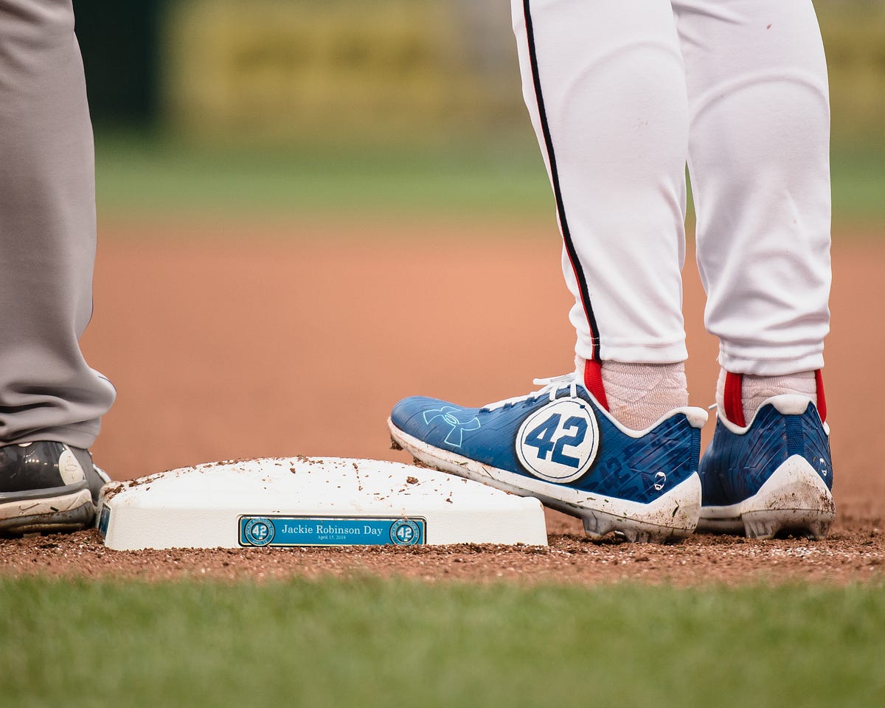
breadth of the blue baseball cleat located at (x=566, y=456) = 0.11 metres
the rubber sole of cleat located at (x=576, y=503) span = 0.27 metres
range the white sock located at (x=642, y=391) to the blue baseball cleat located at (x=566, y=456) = 0.09 metres
